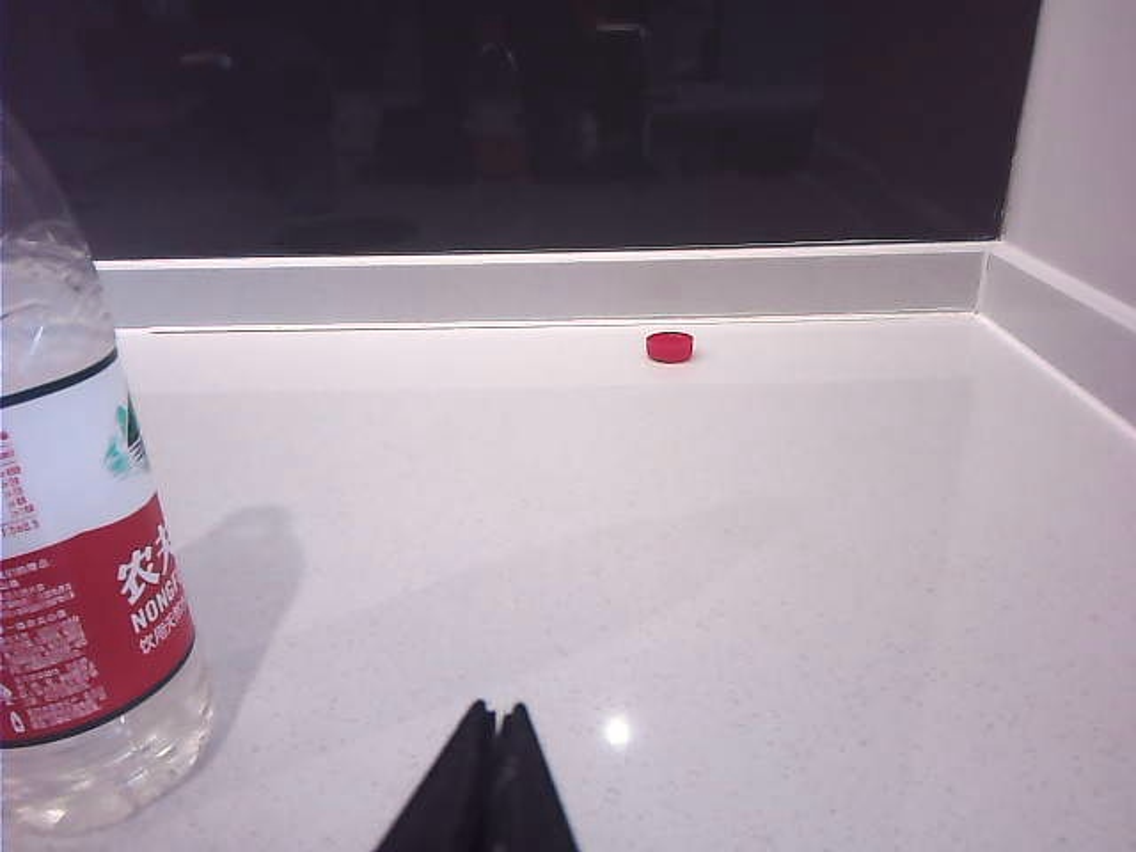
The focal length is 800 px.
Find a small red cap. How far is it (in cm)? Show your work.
Position in the image: (671, 347)
Edge pixels: (646, 347), (693, 347)
Apparent size = 693 − 646 = 47 px
True size ≈ 3.2 cm
Distance = focal length × true size / apparent size = 800 × 3.2 / 47 = 54.5 cm
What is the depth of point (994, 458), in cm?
41.1
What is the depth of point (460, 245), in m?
0.64
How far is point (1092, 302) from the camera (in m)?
0.49
